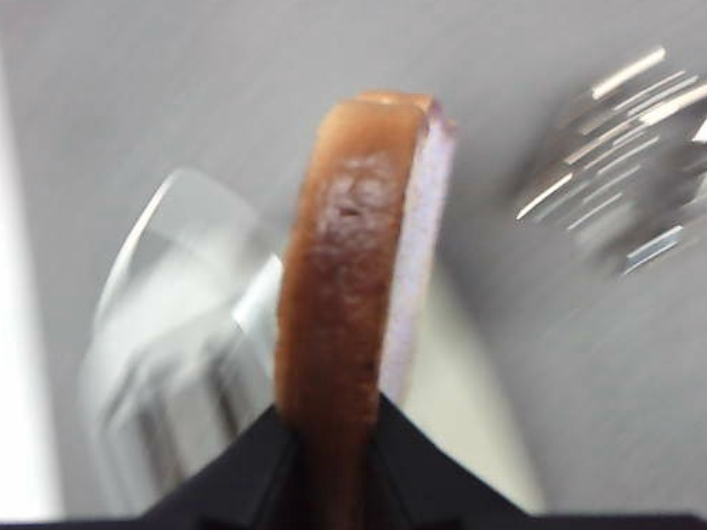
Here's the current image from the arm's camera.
Measured from the camera, the rack seen at <639, 156> is thirty-seven centimetres away.
Out of the spot at <594, 269> and the spot at <231, 501>, the one further from the camera is the spot at <594, 269>.
The z-distance from the camera to the spot at <706, 53> is thirty-five centimetres.
The distance from the rack seen at <639, 156> to the spot at <24, 395> is sixty-eight centimetres.
